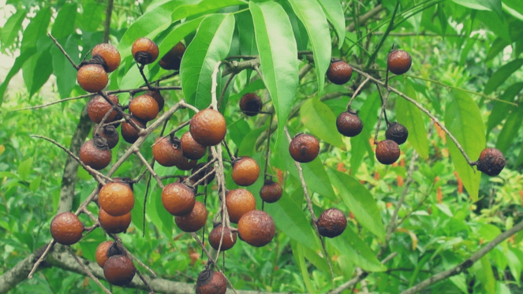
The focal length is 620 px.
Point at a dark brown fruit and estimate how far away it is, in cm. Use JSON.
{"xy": [256, 228], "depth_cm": 34.9}
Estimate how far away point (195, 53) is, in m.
0.38
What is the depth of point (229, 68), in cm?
42.7
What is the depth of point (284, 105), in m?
0.35
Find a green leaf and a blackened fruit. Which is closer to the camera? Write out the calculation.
Green leaf: at (465, 136), depth ≈ 48.4 cm
Blackened fruit: at (304, 147), depth ≈ 39.8 cm
Compare the depths: 39.8 < 48.4
Closer to the camera: blackened fruit
